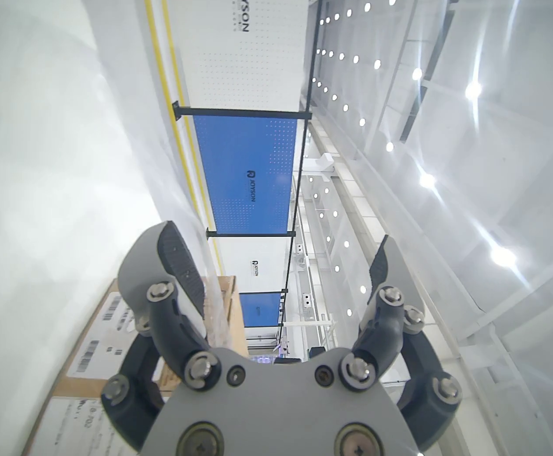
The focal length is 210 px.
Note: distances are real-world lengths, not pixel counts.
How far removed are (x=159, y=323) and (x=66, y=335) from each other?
0.238 metres

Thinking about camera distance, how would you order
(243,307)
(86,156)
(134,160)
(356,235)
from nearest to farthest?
(86,156) → (134,160) → (243,307) → (356,235)

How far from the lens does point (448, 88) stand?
546.6 cm

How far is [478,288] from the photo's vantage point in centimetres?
530.8

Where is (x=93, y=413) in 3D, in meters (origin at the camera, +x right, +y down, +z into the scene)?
(-0.161, 0.163, 0.168)

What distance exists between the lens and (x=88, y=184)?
235mm

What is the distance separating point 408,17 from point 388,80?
1909 millimetres

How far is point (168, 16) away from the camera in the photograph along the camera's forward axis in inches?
55.23

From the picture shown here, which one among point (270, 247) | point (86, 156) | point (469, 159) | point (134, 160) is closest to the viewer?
point (86, 156)

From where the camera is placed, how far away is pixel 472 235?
5.378 metres

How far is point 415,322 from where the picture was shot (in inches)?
2.95

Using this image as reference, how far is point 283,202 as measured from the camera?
247.3cm

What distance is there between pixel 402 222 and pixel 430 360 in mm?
8900

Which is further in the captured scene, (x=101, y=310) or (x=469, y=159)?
(x=469, y=159)

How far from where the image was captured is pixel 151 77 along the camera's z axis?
1425mm

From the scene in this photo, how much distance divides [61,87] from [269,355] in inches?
255.13

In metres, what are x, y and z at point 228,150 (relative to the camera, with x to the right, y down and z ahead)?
(-0.469, -0.774, 2.073)

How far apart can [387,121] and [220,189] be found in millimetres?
8283

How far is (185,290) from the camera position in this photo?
0.087 metres

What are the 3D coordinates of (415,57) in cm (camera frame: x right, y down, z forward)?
(446.9, -554.7, 625.8)

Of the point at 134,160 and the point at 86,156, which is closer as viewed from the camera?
the point at 86,156

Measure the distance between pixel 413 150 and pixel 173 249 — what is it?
8.838 meters

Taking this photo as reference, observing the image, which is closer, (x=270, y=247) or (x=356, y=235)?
(x=270, y=247)
